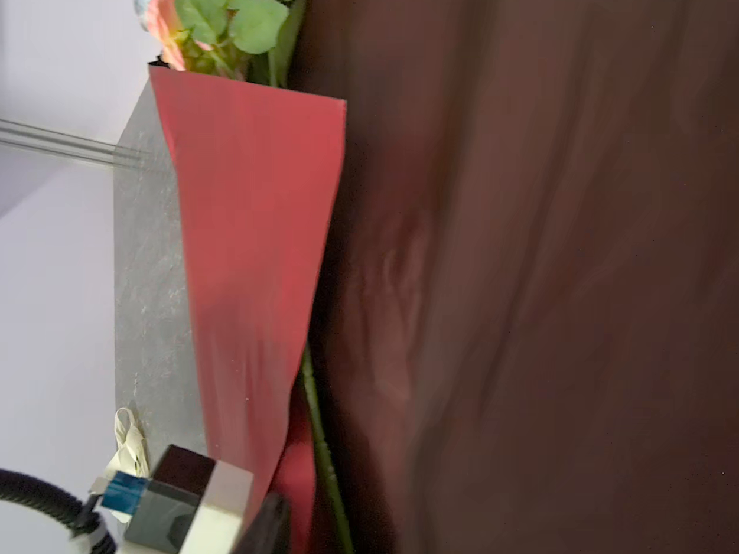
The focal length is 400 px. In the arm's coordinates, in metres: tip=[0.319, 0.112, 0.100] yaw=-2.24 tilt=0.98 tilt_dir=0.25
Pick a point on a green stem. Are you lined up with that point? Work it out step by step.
Green stem: pixel (326, 475)
Spot straight below the gripper: (524, 437)
Offset right in the image: about -0.106 m
Offset up in the image: about -0.040 m
Image right, in the arm's axes = (cos(yaw), sin(yaw)) = (cos(-2.24), sin(-2.24)) = (-0.620, -0.784)
Image up, in the arm's axes = (-sin(yaw), cos(yaw)) = (0.784, -0.620)
Move = offset right * image right + offset up * image up = -0.106 * (-0.620, -0.784) + (-0.040) * (0.784, -0.620) = (0.034, 0.108) m
New position = tip + move = (0.319, 0.112) + (0.034, 0.108) = (0.353, 0.220) m
Length of the move = sqrt(0.034^2 + 0.108^2) = 0.113 m
Lined up (within 0.02 m)? 0.113 >= 0.02, so no
